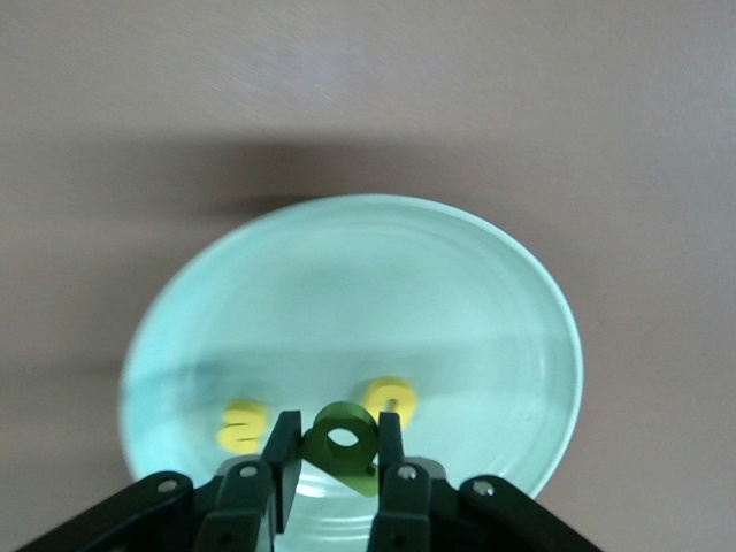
camera range to pixel [324, 184]:
7 inches
pixel [202, 431] depth (from camera):
8 inches
pixel [538, 229] camera distance:
8 inches
pixel [656, 155] z distance from camera:
8 inches
measured depth of pixel [432, 296]:
8 inches
pixel [708, 197] z distance from camera:
8 inches
measured depth of pixel [569, 426]:
8 inches
3D distance between pixel [569, 426] and pixel [538, 229]:
4 inches
